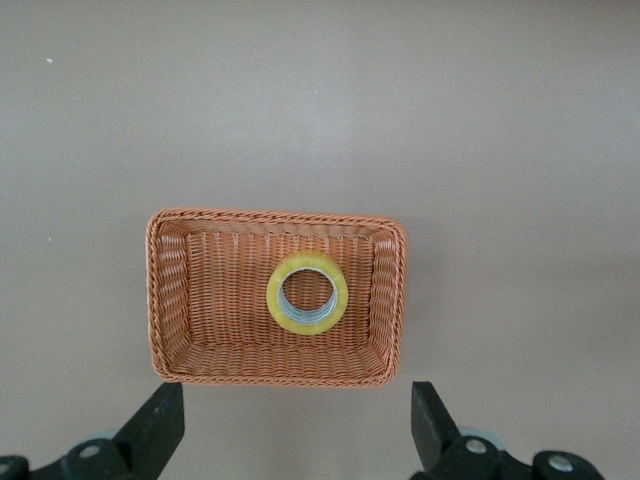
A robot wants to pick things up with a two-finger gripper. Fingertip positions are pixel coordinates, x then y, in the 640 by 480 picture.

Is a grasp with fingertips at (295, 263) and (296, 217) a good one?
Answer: No

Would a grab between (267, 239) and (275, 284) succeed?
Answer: No

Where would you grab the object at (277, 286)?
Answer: [[260, 292], [289, 291]]

